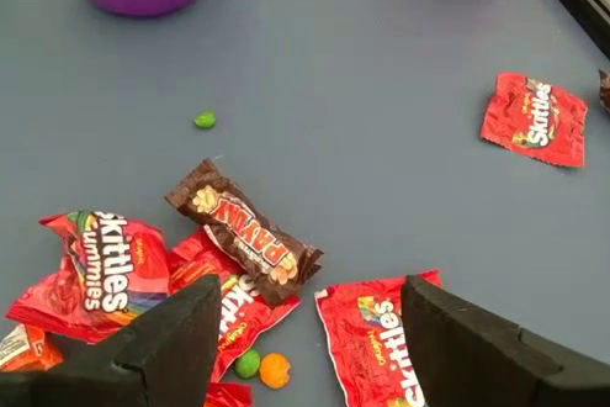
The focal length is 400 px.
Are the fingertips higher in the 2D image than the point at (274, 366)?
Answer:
yes
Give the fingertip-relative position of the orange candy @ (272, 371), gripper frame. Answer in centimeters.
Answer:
1.3 cm left / 8.5 cm down / 6.5 cm forward
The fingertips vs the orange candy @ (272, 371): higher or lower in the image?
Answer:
higher
